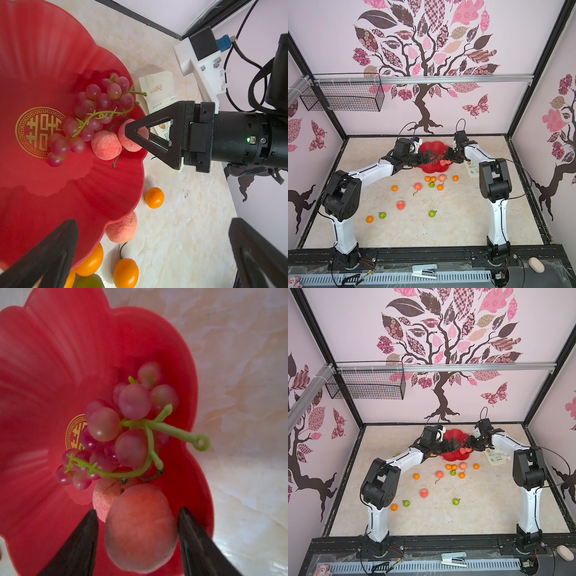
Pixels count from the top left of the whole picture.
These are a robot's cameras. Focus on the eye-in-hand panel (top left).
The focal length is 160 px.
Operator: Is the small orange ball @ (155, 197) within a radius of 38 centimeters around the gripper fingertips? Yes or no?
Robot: Yes.
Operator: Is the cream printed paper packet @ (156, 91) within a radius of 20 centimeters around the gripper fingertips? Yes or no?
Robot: No.
